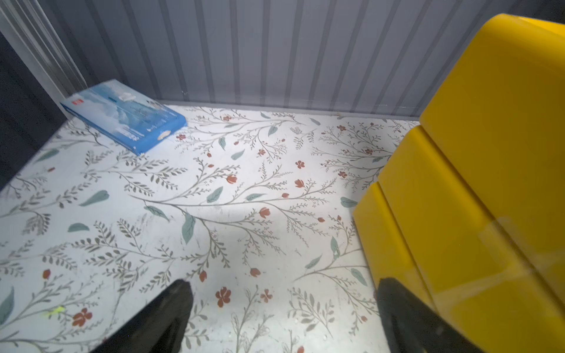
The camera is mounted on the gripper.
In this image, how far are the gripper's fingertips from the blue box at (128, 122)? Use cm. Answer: 37.0
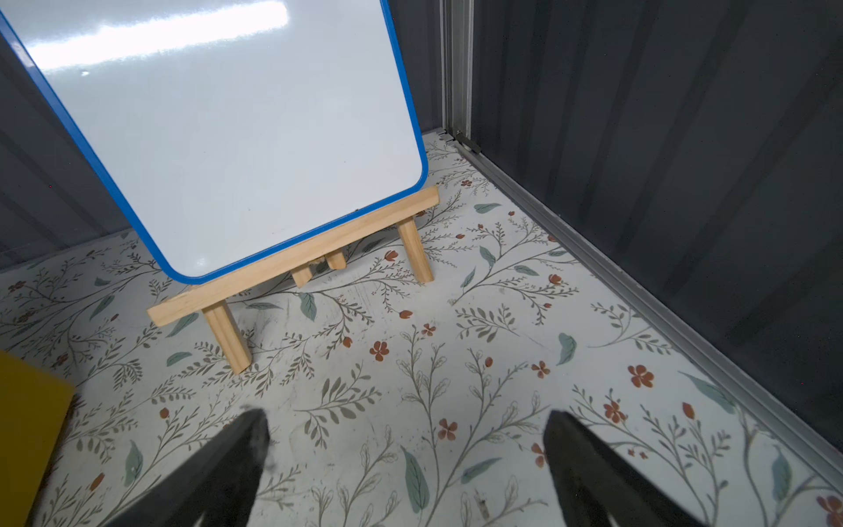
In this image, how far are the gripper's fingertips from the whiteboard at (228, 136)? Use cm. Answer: 19.9
